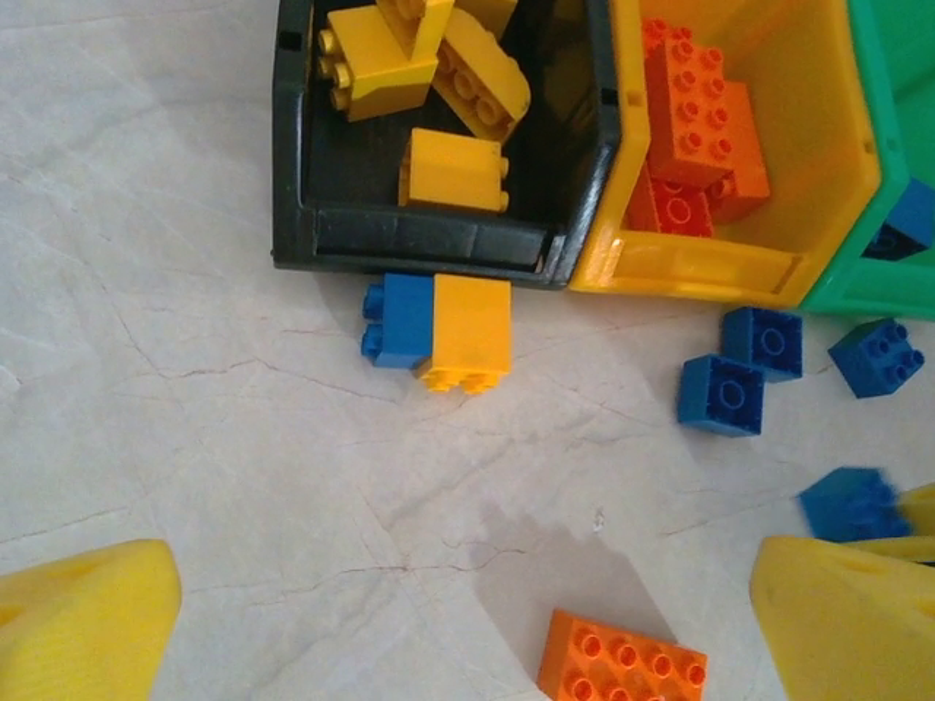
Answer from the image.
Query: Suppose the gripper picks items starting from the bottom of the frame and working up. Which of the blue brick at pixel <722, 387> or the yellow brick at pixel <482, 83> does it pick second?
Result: the yellow brick
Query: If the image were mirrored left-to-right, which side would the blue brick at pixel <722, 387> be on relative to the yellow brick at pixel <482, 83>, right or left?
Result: left
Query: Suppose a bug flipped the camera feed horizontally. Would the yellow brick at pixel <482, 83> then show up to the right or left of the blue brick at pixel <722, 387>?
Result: right
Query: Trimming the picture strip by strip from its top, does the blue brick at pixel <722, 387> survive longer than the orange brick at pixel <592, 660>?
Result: no
